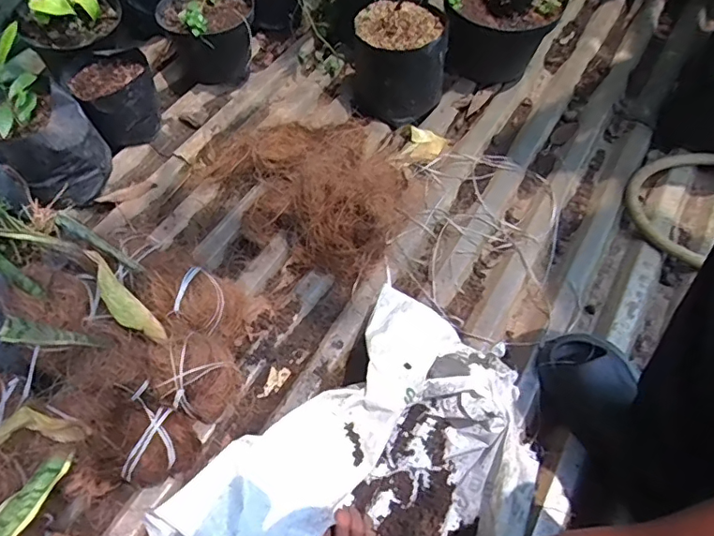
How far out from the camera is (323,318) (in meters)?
0.79

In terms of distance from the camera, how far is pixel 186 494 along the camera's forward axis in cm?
51.0

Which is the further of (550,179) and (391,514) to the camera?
(550,179)

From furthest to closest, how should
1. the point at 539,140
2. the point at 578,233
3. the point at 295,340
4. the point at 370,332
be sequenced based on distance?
1. the point at 539,140
2. the point at 578,233
3. the point at 295,340
4. the point at 370,332

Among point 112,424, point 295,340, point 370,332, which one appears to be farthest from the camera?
point 295,340

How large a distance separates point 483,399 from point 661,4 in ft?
3.67

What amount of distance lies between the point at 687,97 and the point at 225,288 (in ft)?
3.05

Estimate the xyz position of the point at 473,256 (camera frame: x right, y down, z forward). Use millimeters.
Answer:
(180, -19, 839)

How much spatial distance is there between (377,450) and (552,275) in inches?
16.53

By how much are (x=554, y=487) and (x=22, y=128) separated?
88.3 cm

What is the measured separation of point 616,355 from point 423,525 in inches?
12.98

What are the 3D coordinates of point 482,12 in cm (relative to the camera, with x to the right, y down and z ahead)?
(22.1, -45.2, 94.1)

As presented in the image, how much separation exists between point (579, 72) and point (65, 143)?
95.9 cm

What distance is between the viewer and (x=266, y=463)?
1.785ft

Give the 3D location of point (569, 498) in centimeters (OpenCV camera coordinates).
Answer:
(25.1, 27.3, 66.1)

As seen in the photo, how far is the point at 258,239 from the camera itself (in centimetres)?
77.6

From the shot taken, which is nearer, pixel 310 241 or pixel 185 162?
pixel 310 241

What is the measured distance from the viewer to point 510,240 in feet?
2.78

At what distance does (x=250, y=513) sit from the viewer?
51.3cm

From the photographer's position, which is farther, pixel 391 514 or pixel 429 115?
pixel 429 115

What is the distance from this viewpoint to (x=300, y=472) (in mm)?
554

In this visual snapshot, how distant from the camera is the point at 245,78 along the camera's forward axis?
1031 millimetres

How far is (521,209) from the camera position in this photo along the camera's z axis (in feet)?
2.97
